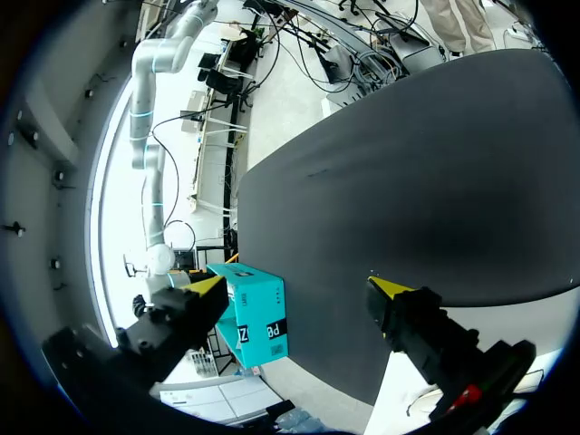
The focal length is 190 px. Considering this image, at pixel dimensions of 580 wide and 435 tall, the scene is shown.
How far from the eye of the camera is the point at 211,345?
2.806m

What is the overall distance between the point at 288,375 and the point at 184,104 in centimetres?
492.6

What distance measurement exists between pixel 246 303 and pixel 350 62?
1395 mm

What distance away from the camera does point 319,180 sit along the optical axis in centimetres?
43.9

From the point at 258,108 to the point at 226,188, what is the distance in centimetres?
156.1

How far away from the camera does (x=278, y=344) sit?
494 mm

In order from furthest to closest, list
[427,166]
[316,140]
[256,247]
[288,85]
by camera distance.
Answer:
[288,85] → [256,247] → [316,140] → [427,166]

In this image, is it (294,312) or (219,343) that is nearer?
(294,312)

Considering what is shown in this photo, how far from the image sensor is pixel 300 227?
49.1 centimetres

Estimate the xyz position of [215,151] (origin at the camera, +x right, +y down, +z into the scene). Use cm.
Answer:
(-150.9, -116.7, 329.2)

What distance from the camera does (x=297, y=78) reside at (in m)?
1.866

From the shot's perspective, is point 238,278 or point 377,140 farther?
point 238,278

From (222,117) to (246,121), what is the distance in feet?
2.368

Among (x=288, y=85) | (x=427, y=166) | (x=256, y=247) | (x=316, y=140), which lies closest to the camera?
(x=427, y=166)

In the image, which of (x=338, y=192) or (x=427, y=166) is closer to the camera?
(x=427, y=166)

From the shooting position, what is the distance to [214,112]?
3.217m

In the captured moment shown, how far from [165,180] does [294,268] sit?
3.202 metres

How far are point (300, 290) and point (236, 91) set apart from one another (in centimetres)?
333.9

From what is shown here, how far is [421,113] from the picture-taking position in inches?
9.27

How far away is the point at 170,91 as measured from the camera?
2750mm

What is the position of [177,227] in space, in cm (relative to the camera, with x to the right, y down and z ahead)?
(-193.8, 24.7, 272.7)

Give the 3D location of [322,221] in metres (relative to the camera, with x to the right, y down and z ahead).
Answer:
(0.063, 0.019, 0.427)

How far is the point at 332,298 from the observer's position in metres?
0.389
